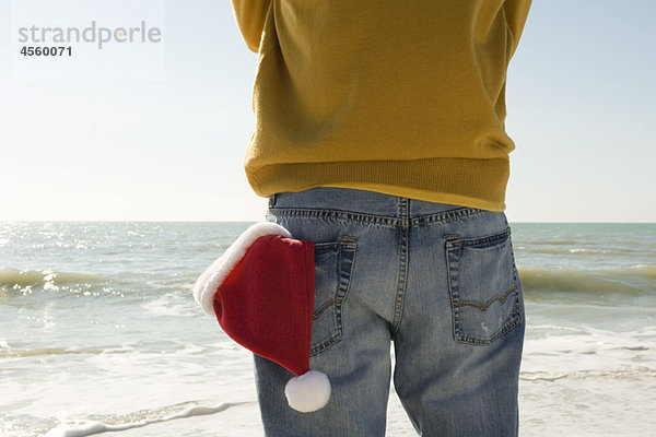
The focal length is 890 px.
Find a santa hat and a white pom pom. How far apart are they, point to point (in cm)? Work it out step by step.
Santa hat: at (268, 305), depth ≈ 134.2 cm
White pom pom: at (308, 391), depth ≈ 128.8 cm
Gap in the image plane ≈ 13.4 cm
Depth gap = 134.2 - 128.8 = 5.4 cm
Straight-line distance = √(gap in the image plane² + depth gap²) = √(13.4² + 5.4²) = 14.4 cm
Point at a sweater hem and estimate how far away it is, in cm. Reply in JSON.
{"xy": [396, 178], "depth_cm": 132.7}
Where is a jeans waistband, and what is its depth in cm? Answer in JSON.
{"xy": [359, 202], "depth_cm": 133.7}
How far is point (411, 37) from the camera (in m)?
1.32
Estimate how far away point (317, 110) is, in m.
1.36
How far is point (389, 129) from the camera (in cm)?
131.4
